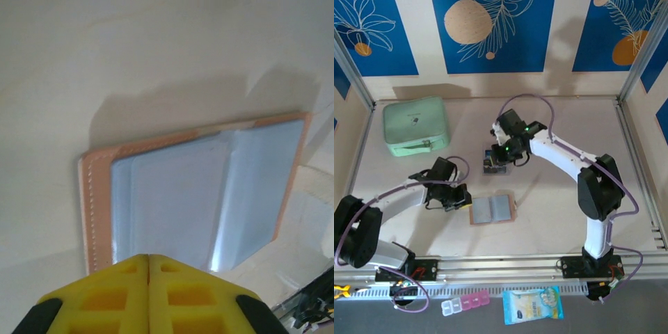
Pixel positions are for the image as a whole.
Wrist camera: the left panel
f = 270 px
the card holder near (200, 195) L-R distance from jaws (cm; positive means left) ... -3
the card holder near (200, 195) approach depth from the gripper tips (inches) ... 2
